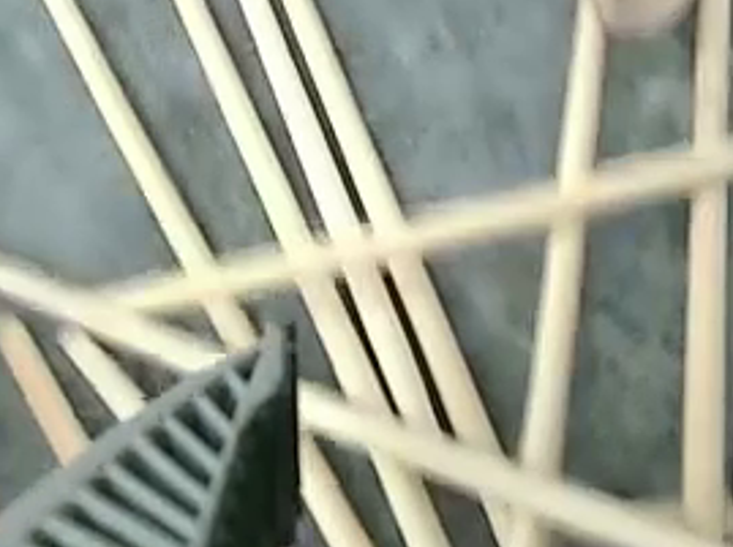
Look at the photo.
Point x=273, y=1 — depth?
22.5 cm, roughly.
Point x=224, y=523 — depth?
10.1 cm, roughly.
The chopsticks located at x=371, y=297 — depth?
19.5 cm, roughly.
